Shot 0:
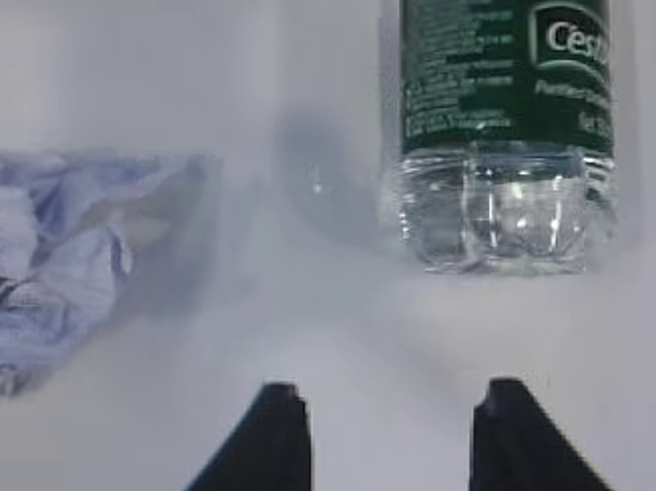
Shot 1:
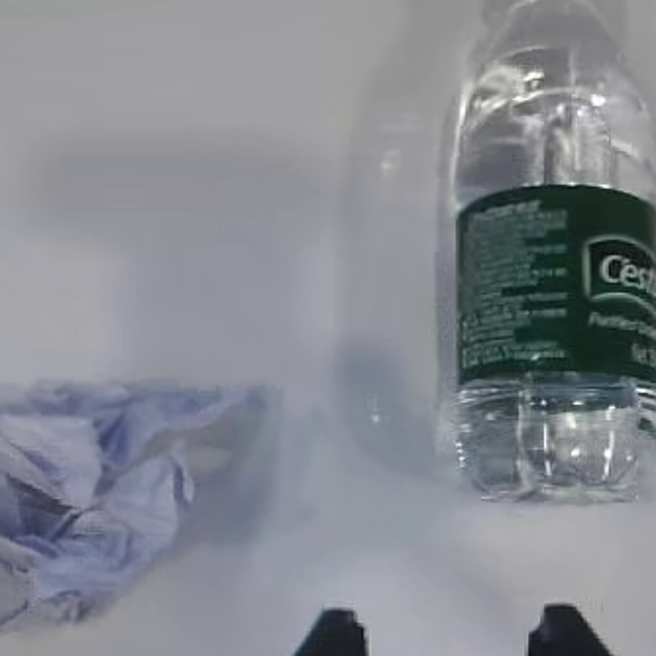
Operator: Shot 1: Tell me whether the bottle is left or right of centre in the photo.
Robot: right
